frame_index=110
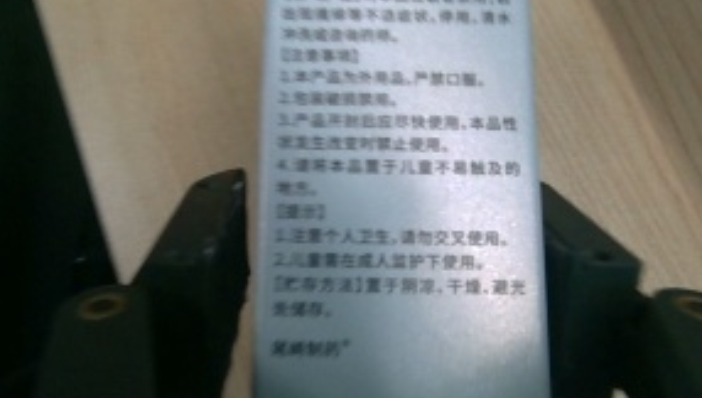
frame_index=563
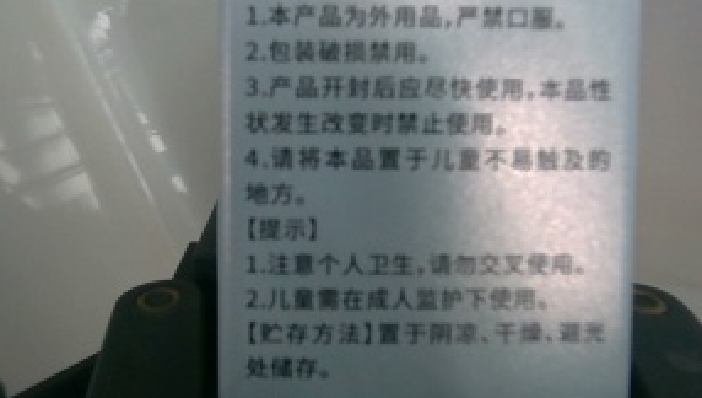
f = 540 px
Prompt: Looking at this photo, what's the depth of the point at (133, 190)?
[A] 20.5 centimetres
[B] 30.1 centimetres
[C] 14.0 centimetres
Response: [A] 20.5 centimetres

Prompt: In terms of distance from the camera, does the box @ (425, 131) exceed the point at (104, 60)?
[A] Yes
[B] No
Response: [B] No

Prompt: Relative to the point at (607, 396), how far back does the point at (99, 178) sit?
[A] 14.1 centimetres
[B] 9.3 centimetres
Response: [A] 14.1 centimetres

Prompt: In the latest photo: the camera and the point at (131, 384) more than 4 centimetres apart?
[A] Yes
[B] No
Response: [A] Yes

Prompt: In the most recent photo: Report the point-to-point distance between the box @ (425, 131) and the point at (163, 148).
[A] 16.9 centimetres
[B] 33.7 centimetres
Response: [A] 16.9 centimetres

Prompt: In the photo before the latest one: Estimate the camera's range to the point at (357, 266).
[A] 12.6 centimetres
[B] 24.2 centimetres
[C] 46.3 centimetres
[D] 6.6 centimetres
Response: [D] 6.6 centimetres

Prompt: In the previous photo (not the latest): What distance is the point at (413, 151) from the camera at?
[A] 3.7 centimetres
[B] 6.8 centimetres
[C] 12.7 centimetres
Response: [B] 6.8 centimetres

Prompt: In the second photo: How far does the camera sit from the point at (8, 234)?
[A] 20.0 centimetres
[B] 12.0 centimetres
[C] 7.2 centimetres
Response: [A] 20.0 centimetres

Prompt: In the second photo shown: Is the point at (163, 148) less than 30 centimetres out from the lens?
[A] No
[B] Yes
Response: [B] Yes

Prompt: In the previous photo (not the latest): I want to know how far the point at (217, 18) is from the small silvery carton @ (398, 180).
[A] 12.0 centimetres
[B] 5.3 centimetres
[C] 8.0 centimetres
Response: [A] 12.0 centimetres

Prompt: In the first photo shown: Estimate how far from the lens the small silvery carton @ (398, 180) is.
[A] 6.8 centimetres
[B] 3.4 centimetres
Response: [A] 6.8 centimetres

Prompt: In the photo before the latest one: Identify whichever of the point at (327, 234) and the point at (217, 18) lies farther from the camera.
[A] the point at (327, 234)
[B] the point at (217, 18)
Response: [B] the point at (217, 18)

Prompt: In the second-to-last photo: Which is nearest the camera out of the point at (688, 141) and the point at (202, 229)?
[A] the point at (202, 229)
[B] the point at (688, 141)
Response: [A] the point at (202, 229)

